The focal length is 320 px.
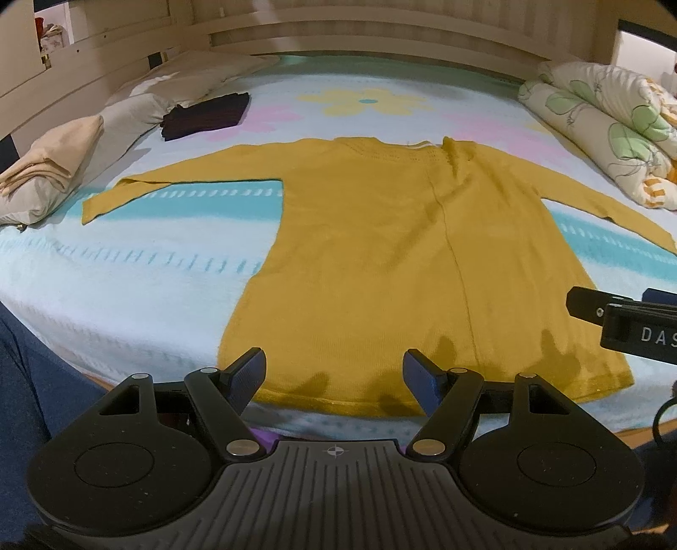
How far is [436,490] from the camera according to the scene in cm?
4.9

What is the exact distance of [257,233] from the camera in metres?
0.331

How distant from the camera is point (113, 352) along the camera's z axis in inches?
10.01

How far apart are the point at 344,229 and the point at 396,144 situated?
250 millimetres

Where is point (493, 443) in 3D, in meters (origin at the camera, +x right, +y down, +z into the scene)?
(0.036, 0.036, 0.060)

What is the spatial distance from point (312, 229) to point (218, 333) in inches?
5.86

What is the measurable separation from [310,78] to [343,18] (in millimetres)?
393

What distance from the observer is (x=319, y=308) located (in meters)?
0.266

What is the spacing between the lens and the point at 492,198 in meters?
0.381

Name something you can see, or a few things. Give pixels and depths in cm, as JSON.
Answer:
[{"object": "folded dark garment", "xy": [207, 116], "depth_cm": 59.7}]

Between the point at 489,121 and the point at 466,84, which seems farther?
the point at 466,84

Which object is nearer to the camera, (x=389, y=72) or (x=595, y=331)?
(x=595, y=331)

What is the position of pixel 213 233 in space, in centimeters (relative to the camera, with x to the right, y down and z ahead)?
(-13.6, -6.2, 33.2)

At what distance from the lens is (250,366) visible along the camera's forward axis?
12.1 centimetres

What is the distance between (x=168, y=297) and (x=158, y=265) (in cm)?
5.2

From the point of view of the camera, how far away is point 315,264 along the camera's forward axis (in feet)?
0.982

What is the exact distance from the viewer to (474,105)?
0.700 metres

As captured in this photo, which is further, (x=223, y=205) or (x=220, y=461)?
(x=223, y=205)
